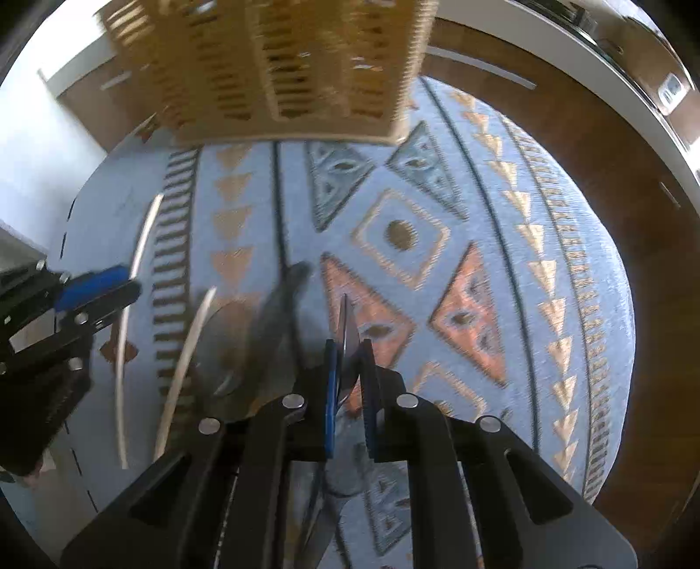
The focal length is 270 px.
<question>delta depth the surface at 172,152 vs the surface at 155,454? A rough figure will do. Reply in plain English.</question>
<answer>The front-to-back separation from the surface at 155,454 back to the surface at 172,152 is 46 mm.</answer>
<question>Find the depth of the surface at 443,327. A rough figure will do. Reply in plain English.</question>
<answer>The estimated depth of the surface at 443,327 from the camera is 117 mm.</answer>
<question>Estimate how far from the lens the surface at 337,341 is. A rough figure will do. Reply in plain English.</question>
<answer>The camera's distance to the surface at 337,341 comes out to 113 mm.</answer>
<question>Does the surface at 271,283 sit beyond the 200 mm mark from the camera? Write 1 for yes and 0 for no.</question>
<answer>0</answer>
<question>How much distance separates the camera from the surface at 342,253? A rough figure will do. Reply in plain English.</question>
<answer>Looking through the camera, the surface at 342,253 is about 126 mm away.</answer>
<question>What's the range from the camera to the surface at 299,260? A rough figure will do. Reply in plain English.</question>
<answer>Along the camera's viewing axis, the surface at 299,260 is 124 mm out.</answer>
